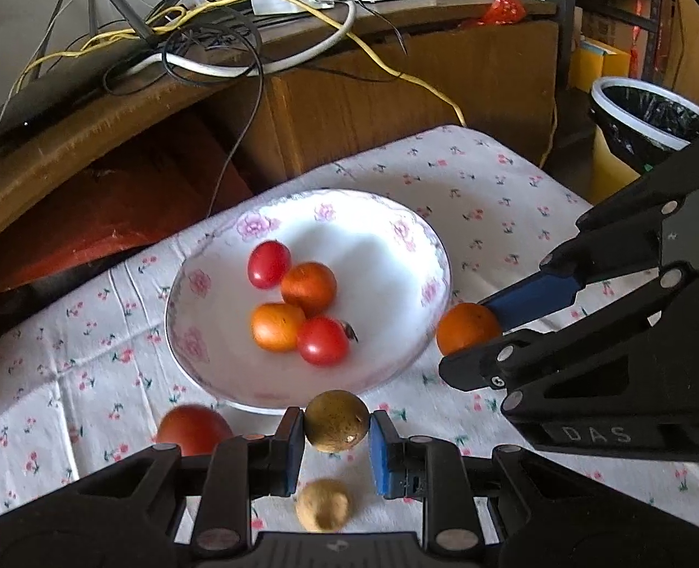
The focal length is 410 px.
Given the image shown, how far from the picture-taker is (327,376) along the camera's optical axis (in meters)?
0.230

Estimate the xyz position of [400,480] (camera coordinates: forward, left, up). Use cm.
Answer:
(10.4, -1.5, -5.4)

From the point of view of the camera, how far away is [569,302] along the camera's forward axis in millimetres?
151

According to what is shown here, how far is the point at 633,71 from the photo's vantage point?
79.1 cm

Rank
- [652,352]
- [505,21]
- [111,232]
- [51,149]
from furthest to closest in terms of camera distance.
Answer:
1. [505,21]
2. [111,232]
3. [51,149]
4. [652,352]

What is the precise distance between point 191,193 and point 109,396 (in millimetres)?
249

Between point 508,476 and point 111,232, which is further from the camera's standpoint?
point 111,232

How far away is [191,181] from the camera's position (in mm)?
439

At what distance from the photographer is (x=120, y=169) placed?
0.354m

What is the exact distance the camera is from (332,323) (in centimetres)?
22.9

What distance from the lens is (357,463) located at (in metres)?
0.201

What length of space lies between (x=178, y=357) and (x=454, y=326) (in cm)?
15.5

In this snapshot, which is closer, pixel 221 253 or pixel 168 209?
pixel 221 253

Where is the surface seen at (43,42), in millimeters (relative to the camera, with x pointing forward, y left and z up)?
(354, 398, 338)

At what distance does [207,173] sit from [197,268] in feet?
0.691

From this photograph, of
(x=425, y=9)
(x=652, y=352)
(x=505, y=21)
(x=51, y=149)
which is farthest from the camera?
(x=505, y=21)

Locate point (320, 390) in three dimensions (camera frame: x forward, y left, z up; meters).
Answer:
(0.221, 0.016, -0.059)

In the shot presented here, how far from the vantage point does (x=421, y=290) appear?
25.3 cm

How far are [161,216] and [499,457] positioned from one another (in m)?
0.355

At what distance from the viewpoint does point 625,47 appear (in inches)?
32.75

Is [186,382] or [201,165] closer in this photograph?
[186,382]

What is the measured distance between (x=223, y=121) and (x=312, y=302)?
0.365 m

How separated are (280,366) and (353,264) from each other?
3.69 inches
